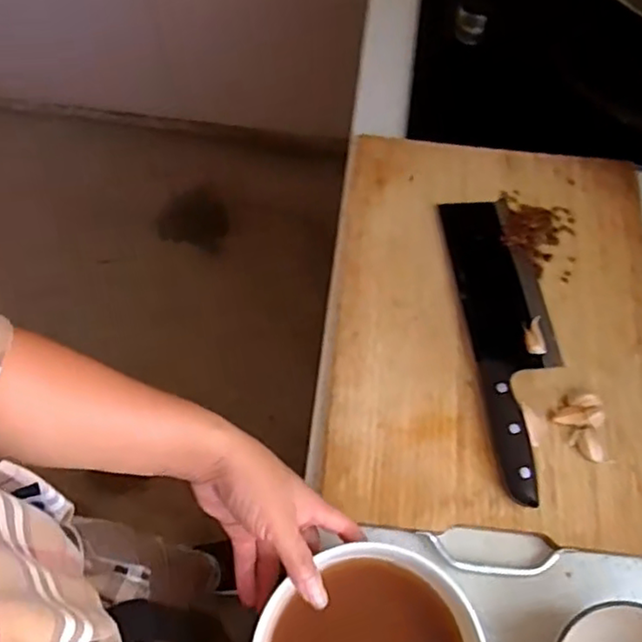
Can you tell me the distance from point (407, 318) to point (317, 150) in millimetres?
1008

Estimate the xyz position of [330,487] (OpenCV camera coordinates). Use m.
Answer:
(0.008, 0.139, 0.542)

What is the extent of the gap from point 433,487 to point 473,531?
53mm

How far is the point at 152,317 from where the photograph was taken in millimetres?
1478

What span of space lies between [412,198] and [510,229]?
0.101m

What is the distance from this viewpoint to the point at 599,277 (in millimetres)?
631

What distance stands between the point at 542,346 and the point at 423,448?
0.142 metres

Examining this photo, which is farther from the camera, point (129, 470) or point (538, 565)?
point (538, 565)

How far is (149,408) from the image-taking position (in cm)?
41.6

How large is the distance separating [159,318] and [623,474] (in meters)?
1.122

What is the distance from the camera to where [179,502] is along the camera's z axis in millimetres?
1267

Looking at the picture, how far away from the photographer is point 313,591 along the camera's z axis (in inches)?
16.86

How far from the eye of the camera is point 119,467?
1.388ft

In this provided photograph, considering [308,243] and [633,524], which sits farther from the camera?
[308,243]

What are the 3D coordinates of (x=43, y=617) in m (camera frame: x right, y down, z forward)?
(-0.105, 0.112, 0.245)

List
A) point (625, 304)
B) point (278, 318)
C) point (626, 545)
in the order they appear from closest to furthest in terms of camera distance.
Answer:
point (626, 545)
point (625, 304)
point (278, 318)

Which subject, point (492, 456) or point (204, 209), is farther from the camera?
point (204, 209)

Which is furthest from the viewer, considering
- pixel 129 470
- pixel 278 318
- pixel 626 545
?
pixel 278 318

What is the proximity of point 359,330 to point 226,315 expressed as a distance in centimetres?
89.3

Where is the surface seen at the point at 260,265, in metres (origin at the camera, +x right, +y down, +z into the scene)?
(-0.136, -0.124, 1.466)

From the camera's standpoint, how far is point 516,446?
0.537 m

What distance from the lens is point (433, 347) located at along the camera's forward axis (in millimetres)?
595

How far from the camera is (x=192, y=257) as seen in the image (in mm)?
1508
